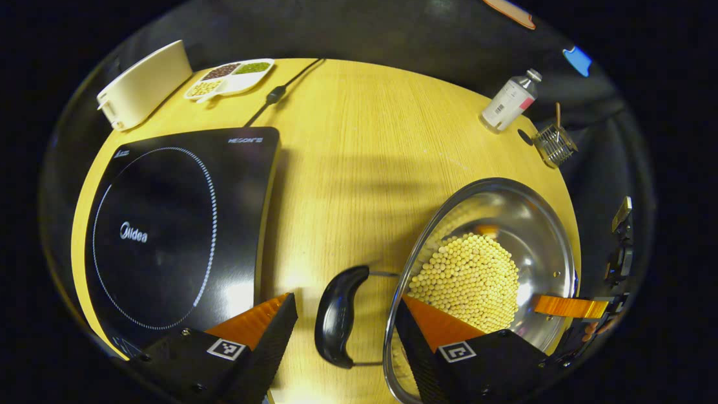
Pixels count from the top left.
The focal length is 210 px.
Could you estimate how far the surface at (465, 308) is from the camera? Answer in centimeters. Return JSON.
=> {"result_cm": 16.8}
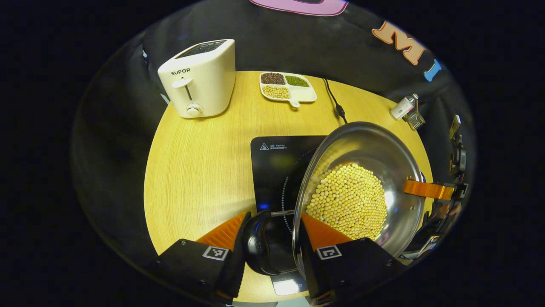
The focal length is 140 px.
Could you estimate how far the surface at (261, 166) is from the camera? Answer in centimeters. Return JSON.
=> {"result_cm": 18.9}
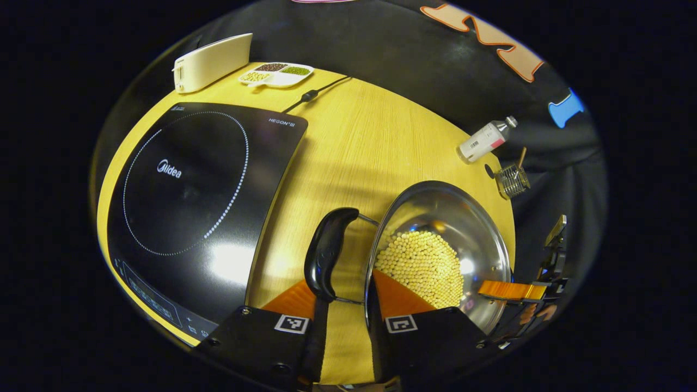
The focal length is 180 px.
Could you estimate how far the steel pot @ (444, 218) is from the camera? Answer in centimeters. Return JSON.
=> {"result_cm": 22.1}
